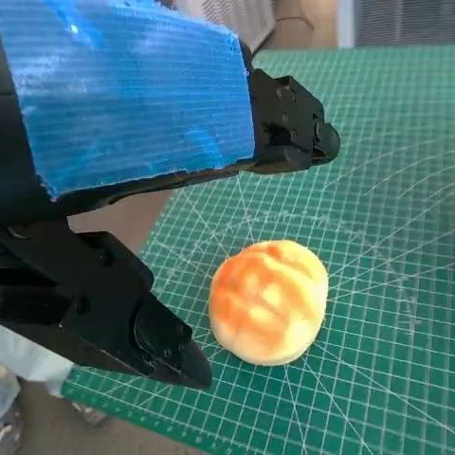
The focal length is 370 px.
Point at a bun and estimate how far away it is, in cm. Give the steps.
Position in the image: (268, 300)
Edges: (268, 241), (268, 365)
Size in the image = 365 - 241 = 124 px
Physical size ≈ 7.5 cm
Distance = focal length · physical size / size in the image = 370 · 7.5 / 124 = 22.4 cm
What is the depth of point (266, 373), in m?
0.227
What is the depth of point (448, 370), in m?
0.207
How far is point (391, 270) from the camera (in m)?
0.251
